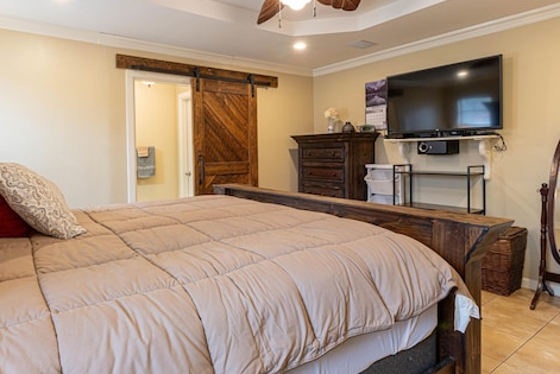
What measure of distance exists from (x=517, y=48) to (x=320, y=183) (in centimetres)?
237

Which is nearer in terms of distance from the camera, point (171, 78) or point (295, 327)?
point (295, 327)

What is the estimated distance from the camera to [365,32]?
348 cm

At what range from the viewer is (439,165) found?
3879 mm

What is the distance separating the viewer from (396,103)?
3986mm

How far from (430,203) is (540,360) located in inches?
75.3

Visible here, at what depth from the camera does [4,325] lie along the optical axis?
71cm

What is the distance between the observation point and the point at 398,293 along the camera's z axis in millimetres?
1265

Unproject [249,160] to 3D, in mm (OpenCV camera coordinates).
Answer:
(-413, -346, 4452)

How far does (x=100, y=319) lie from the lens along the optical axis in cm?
76

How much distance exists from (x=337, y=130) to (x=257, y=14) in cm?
202

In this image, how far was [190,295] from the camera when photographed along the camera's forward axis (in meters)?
0.90

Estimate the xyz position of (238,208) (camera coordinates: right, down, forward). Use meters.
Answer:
(-0.26, 0.12, 2.11)

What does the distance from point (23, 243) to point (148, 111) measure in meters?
4.06

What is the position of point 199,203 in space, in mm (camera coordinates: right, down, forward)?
(-546, 107, 2294)

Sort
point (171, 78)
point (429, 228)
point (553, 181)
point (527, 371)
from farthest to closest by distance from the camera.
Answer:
point (171, 78) → point (553, 181) → point (527, 371) → point (429, 228)

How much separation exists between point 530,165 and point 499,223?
2390 millimetres

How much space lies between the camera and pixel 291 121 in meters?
4.93

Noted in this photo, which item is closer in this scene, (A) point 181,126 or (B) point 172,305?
(B) point 172,305

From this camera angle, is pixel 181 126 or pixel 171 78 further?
pixel 181 126

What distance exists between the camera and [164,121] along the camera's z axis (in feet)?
16.9

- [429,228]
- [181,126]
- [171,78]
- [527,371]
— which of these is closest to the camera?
[429,228]

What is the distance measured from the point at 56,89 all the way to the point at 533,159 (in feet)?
14.4
